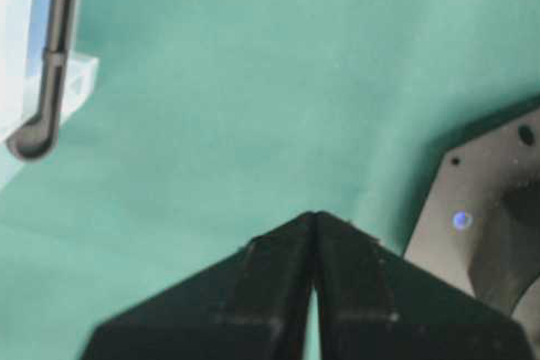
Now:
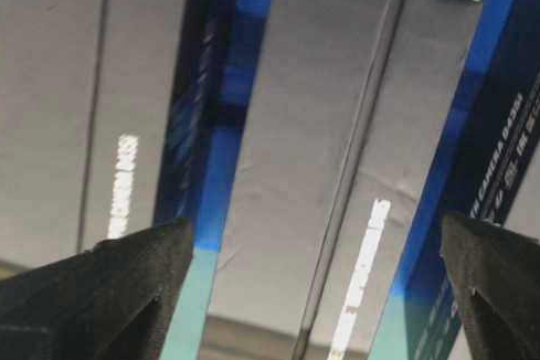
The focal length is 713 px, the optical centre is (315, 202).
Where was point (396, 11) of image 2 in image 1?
out of view
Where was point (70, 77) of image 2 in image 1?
out of view
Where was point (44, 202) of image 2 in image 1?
out of view
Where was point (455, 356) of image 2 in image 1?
out of view
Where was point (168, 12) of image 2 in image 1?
out of view
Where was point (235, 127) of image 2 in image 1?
out of view
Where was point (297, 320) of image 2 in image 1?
out of view
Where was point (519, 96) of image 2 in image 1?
out of view
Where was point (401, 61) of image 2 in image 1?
out of view
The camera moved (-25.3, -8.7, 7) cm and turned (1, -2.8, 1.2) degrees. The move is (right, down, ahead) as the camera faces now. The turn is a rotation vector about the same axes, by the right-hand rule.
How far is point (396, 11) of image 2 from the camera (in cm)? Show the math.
Match in image 1: out of view, so can't triangulate
Depth by eye: about 18.6 cm
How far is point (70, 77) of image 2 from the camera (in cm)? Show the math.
Match in image 1: out of view, so can't triangulate
Depth by eye: about 20.0 cm
